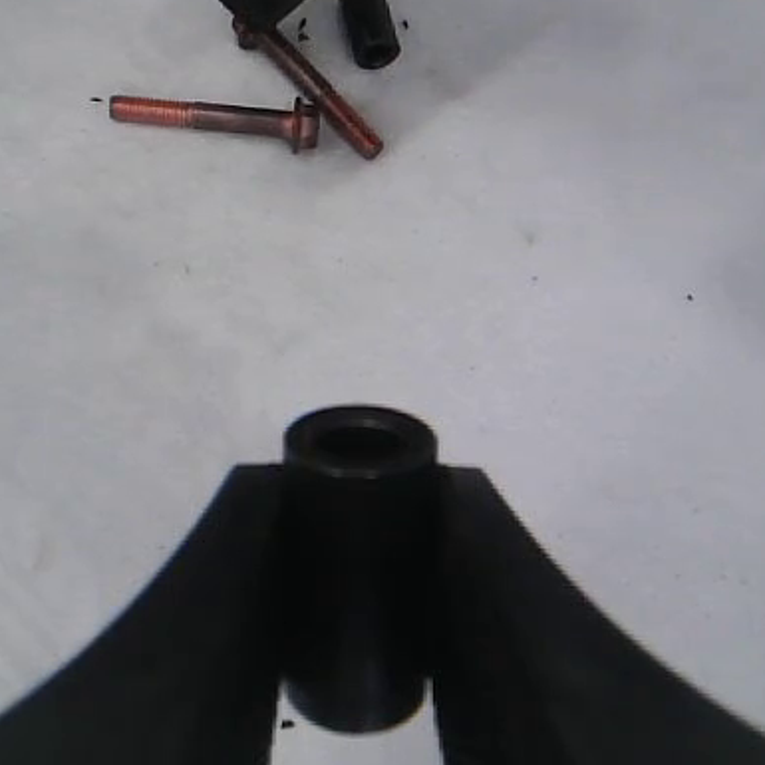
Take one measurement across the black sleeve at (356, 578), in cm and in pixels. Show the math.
True size ≈ 3.6 cm
Edge pixels: (353, 734), (361, 406)
Size in the image = √((361 - 353)² + (734 - 406)²) = 328 px
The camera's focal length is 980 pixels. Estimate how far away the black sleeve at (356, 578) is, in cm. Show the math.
Distance = focal length × true size / size in the image = 980 × 3.6 / 328 = 10.8 cm
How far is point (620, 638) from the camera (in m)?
0.080
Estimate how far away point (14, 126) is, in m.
0.343
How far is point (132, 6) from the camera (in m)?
0.373
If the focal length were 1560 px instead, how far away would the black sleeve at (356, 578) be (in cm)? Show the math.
Distance = focal length × true size / size in the image = 1560 × 3.6 / 328 = 17.1 cm
